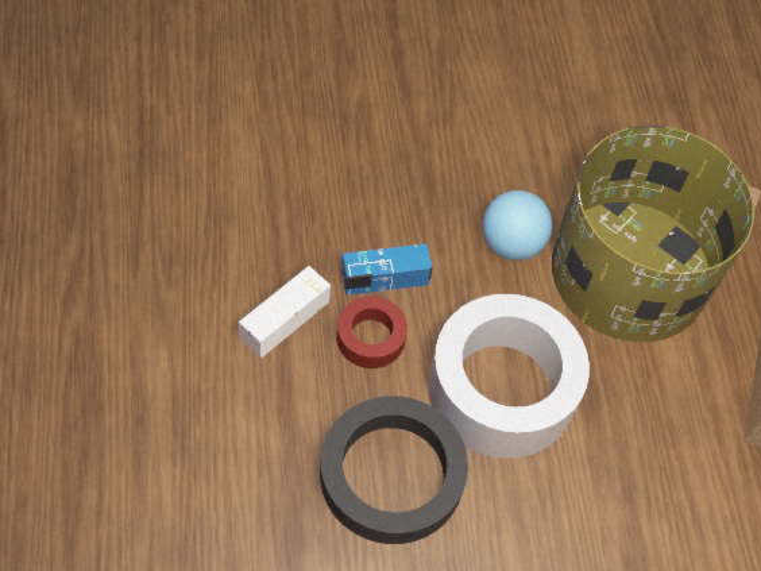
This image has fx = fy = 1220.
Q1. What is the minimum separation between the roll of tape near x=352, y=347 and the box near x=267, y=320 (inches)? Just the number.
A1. 0.7

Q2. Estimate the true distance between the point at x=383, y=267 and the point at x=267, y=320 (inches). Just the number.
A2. 4.0

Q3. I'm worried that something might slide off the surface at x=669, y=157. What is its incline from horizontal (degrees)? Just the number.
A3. 90

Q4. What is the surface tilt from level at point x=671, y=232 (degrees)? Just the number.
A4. 0

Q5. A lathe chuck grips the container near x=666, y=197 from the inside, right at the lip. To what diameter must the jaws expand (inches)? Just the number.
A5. 5.3

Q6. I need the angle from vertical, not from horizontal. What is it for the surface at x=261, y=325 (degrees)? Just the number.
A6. 90

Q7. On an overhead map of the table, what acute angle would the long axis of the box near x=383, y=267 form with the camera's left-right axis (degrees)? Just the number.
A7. 11

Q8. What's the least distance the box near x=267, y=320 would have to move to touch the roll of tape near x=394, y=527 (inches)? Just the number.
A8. 3.3

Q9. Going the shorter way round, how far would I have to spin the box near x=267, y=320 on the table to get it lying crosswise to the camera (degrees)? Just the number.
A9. 46

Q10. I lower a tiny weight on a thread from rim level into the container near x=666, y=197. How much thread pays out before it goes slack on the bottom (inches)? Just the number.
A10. 4.0

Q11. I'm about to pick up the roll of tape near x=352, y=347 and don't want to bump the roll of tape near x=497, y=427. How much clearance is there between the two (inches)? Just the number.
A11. 1.0

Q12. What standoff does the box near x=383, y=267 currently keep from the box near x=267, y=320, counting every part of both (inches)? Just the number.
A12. 0.6

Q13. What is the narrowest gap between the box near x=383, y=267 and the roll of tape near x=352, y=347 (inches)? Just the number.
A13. 0.5

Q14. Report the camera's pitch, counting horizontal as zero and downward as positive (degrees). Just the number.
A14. 59

